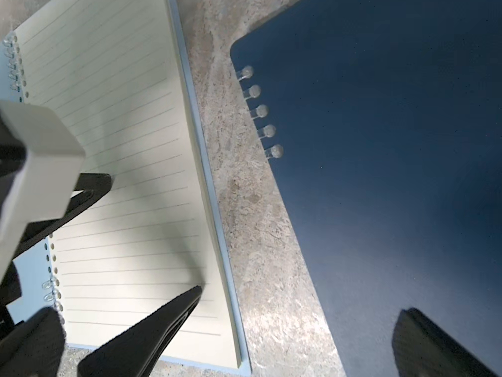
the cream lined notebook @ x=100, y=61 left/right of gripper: left
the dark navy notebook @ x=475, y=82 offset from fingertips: right 3.6 inches, up 2.0 inches and forward 2.1 inches
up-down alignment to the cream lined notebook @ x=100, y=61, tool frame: up 1.0 inches
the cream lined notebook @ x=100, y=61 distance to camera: 9.5 inches
